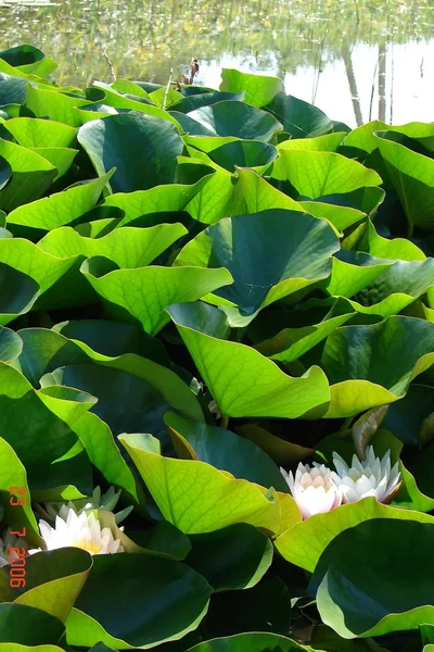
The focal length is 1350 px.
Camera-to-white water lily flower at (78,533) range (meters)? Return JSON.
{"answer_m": 1.74}
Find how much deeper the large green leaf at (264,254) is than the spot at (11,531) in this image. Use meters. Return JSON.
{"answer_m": 0.43}
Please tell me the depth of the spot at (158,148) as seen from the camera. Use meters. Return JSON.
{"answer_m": 2.48}
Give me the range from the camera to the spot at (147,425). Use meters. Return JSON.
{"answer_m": 1.93}
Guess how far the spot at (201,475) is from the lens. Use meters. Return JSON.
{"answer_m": 1.70}
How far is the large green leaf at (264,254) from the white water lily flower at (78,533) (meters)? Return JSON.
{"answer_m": 0.64}
